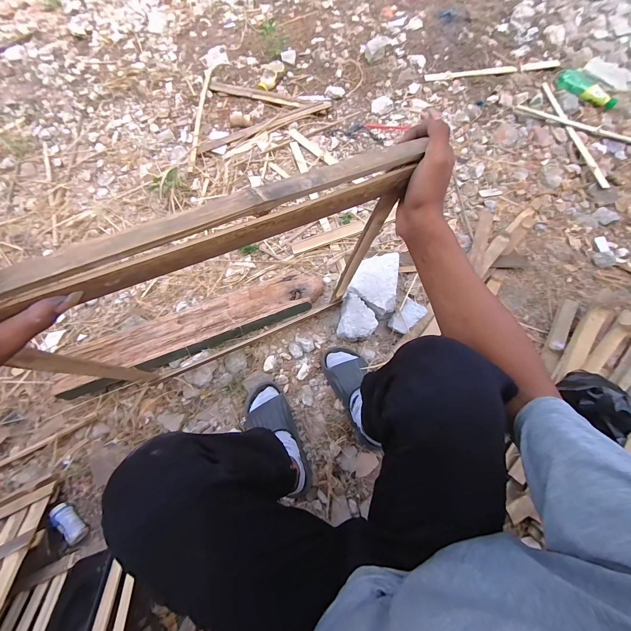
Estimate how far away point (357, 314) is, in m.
0.730
